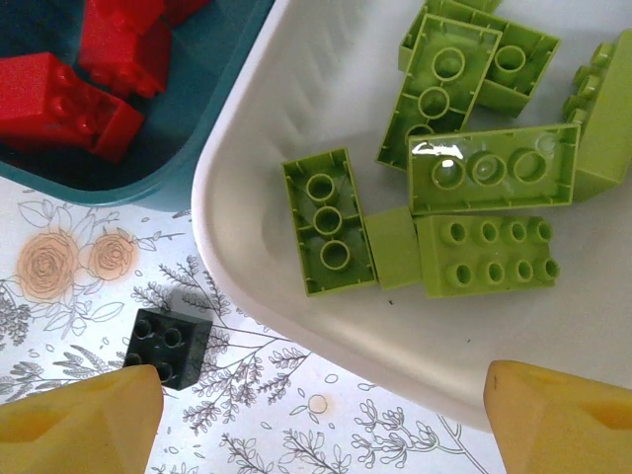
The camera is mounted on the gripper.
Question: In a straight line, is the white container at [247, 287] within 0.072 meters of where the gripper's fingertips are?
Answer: yes

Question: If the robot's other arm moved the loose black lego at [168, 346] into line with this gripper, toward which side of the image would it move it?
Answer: right

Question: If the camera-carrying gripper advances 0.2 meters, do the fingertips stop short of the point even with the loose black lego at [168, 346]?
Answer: no

